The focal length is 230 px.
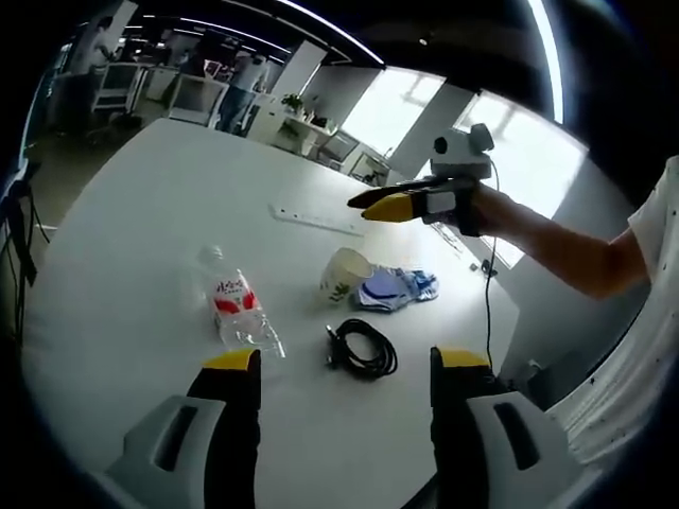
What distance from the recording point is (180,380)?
14.8 centimetres

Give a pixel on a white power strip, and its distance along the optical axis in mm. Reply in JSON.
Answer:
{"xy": [316, 217], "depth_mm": 589}

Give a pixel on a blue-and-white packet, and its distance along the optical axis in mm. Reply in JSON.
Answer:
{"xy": [395, 287], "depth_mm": 506}

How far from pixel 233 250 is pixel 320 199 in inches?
16.77

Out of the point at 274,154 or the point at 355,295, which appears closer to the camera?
the point at 355,295

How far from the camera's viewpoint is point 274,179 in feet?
2.090

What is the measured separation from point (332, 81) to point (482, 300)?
6.080m

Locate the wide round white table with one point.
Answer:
[138, 202]

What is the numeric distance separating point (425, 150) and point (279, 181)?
278.8cm

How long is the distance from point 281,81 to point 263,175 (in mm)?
5552

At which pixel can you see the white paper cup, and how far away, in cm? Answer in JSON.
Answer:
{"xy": [343, 275], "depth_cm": 32.9}

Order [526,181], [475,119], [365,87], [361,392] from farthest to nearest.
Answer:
[365,87], [475,119], [526,181], [361,392]

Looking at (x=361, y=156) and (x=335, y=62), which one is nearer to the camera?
(x=361, y=156)

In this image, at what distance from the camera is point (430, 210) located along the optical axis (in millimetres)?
218

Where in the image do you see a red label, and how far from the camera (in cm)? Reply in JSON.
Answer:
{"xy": [236, 308], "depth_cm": 20.2}

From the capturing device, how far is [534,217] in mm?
225

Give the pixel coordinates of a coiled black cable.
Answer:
(363, 347)

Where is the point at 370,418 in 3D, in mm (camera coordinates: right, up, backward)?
(33, -215, -230)

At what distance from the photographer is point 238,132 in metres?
2.393

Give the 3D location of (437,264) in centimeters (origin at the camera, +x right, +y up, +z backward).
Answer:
(39.0, -5.2, -89.3)

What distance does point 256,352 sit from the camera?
3.92 inches

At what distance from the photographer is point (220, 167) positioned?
513 mm

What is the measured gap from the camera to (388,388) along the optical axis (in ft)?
0.937
